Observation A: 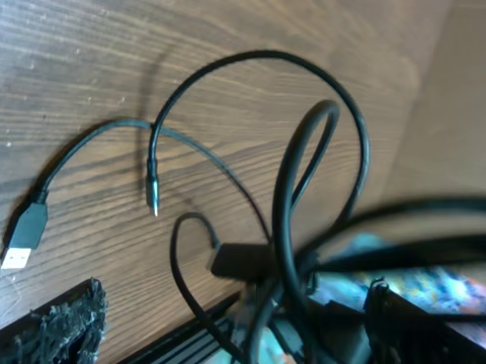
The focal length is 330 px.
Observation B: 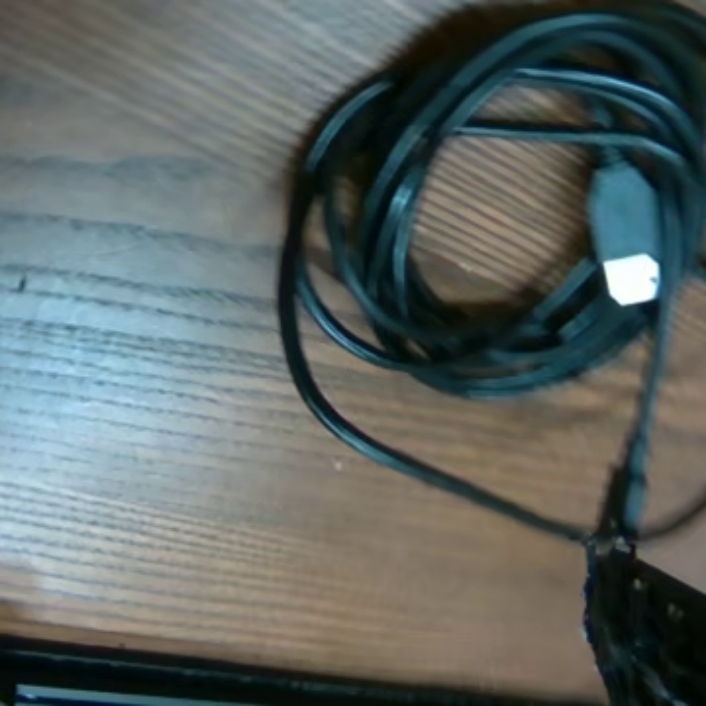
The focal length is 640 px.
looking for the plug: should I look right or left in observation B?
Right.
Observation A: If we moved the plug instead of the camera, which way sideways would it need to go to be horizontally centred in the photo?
Right.
